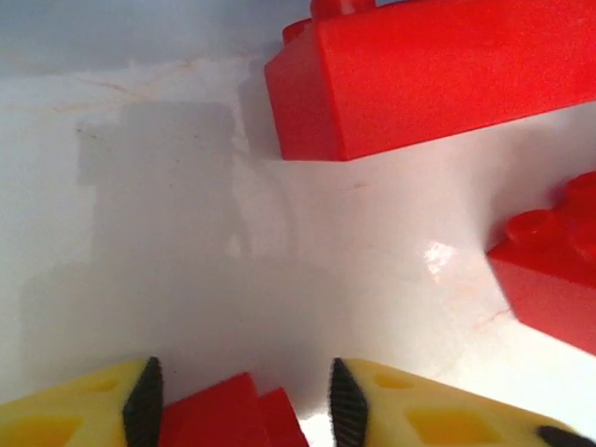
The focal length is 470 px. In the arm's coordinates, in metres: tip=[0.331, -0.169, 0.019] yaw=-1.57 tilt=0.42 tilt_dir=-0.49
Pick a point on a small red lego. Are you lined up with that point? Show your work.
Small red lego: at (233, 435)
Where the gripper would land: (246, 382)
Error right in the picture ≈ -0.006 m
Error up in the picture ≈ -0.001 m
Picture right, in the arm's axes = (cos(yaw), sin(yaw)) = (cos(-1.57), sin(-1.57)) = (0.001, -1.000)
Picture up, in the arm's axes = (-sin(yaw), cos(yaw)) = (1.000, 0.001)
Move = error right · picture right + error up · picture up = -0.006 · (0.001, -1.000) + (-0.001) · (1.000, 0.001) = (-0.001, 0.006) m
Target = tip + move = (0.331, -0.169) + (-0.001, 0.006) = (0.330, -0.163) m
Distance to move = √((-0.001)² + 0.006²) = 0.006 m
Lined up (within 0.02 m)? 0.006 < 0.02, so yes
